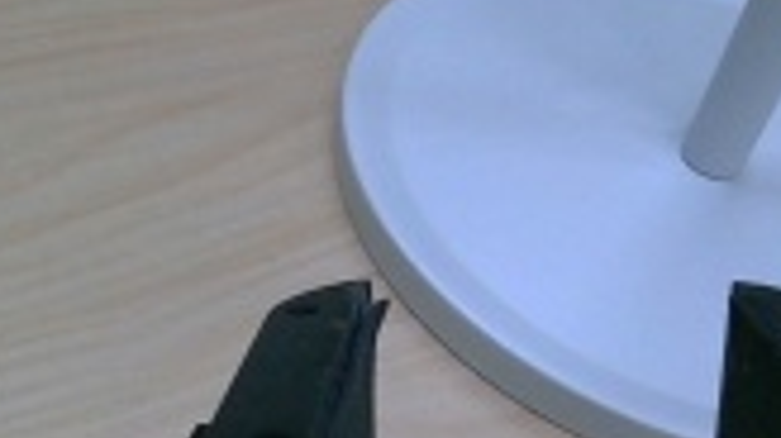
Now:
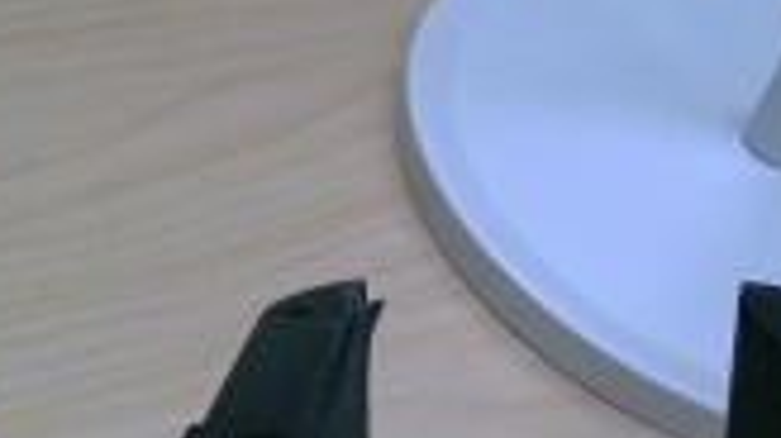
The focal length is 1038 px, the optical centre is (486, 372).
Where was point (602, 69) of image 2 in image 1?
[539, 86]
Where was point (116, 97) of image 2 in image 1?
[51, 130]
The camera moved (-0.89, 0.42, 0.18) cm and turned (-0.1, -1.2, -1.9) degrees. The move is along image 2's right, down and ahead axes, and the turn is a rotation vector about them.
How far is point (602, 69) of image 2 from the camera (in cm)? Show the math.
Same point in image 1: (539, 86)
Lens distortion: small
Corrected for the turn = (539, 86) rotated by (0.1, 1.2, 1.9) degrees = (570, 86)
Disparity in x = 570 - 602 = -32 px
Pixels from centre = 570 - 486 = 84 px
Depth = (focal length * move right - pixels from centre * move ahead) / disparity = (1038 * (-0.89) - 84 * 0.18) / (-32) = (-923.82 - 15.12) / (-32) = -938.94 / (-32) = 29.3 cm
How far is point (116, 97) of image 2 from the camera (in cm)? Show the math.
Same point in image 1: (51, 130)
Lens distortion: small
Corrected for the turn = (51, 130) rotated by (0.1, 1.2, 1.9) degrees = (84, 116)
Disparity in x = 84 - 116 = -32 px
Pixels from centre = 84 - 486 = -402 px
Depth = (focal length * move right - pixels from centre * move ahead) / disparity = (1038 * (-0.89) - (-402) * 0.18) / (-32) = (-923.82 - (-72.36)) / (-32) = -851.46 / (-32) = 26.6 cm
